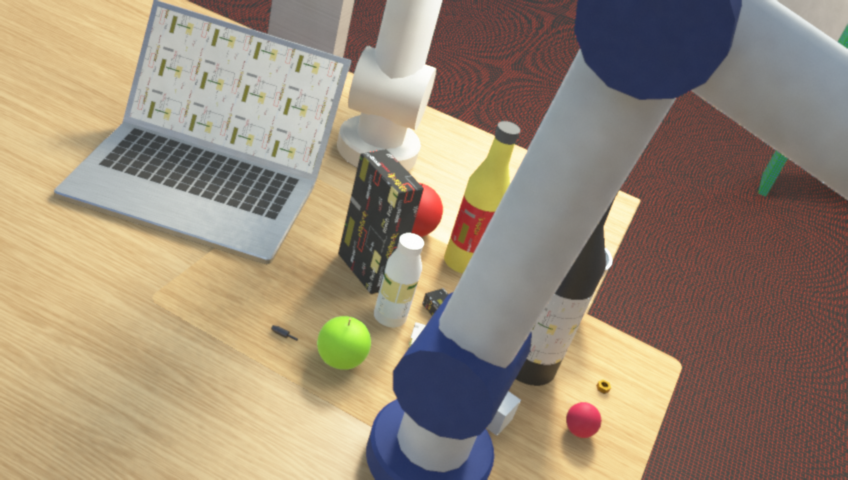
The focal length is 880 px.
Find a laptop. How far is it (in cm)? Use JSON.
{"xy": [215, 135], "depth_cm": 133.6}
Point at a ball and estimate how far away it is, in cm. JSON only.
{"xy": [583, 420], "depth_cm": 104.2}
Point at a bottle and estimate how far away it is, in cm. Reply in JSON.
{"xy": [481, 198], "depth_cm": 118.6}
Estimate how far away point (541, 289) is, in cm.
77.0
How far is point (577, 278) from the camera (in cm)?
101.0
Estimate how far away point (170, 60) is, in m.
1.324
